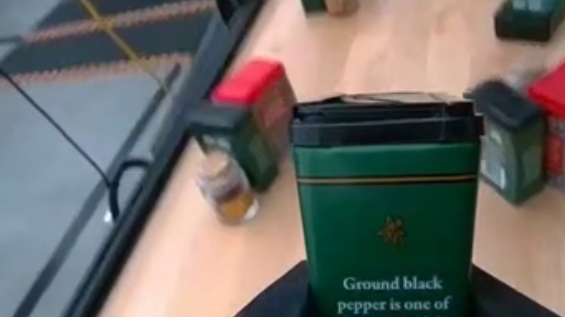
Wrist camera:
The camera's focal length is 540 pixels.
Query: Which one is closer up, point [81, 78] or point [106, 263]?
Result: Point [106, 263].
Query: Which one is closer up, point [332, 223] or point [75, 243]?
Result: Point [332, 223].
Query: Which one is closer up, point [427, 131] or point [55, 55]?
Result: Point [427, 131].
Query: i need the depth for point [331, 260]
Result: 0.084 m.
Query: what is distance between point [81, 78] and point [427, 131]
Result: 3.052 m.
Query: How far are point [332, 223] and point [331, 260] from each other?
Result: 0.006 m.
